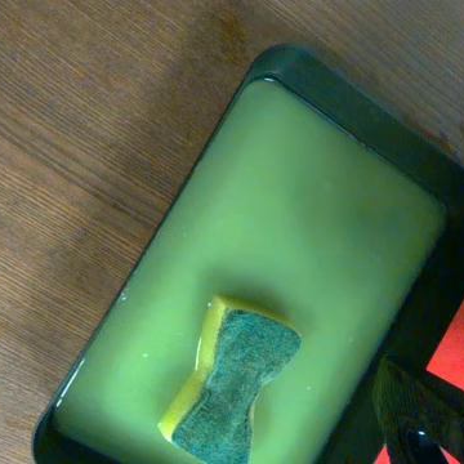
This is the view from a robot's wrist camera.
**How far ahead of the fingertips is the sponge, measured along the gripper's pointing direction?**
12.2 centimeters

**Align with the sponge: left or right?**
right

